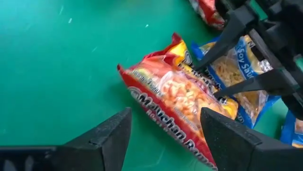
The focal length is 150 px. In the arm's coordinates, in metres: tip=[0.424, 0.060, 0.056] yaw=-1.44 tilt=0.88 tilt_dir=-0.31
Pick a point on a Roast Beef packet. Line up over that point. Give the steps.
Roast Beef packet: at (182, 102)
Where the gripper would land: (138, 125)
Gap right in the picture ≈ 0.027 m
Gap up in the picture ≈ 0.017 m
Picture right, in the arm's axes = (cos(yaw), sin(yaw)) = (cos(-1.44), sin(-1.44)) = (0.130, -0.991)
Picture up, in the arm's axes = (-sin(yaw), cos(yaw)) = (0.991, 0.130)
Move = gap right × picture right + gap up × picture up = 0.027 × (0.130, -0.991) + 0.017 × (0.991, 0.130) = (0.020, -0.025) m
Goal = tip + move = (0.424, 0.060) + (0.020, -0.025) = (0.444, 0.035) m
Distance to move = √(0.020² + (-0.025)²) = 0.032 m
Lined up already (within 0.02 m)? 0.032 ≥ 0.02, so no
